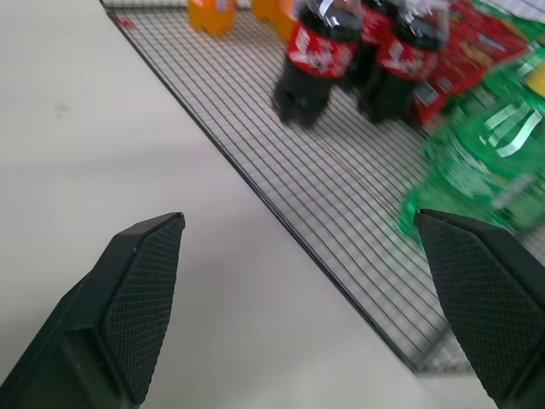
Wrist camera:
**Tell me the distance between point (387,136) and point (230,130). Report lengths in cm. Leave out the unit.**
19.7

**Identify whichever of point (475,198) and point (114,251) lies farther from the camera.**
point (475,198)

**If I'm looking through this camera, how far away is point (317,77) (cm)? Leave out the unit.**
31.7

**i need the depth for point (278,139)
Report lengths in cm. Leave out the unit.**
34.6

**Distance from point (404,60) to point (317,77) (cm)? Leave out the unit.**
10.0

